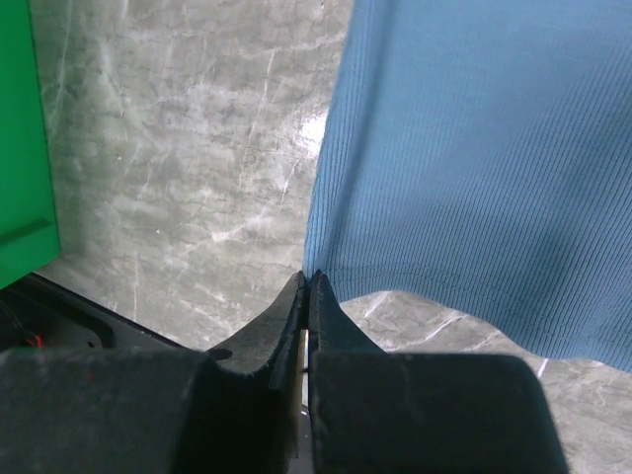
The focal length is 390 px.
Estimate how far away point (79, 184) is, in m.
0.23
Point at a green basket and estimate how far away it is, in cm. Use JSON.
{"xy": [30, 242], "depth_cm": 22.7}
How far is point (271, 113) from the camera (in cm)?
16.5
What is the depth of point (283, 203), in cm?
18.2
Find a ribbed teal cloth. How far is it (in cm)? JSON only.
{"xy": [472, 188], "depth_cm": 14.5}
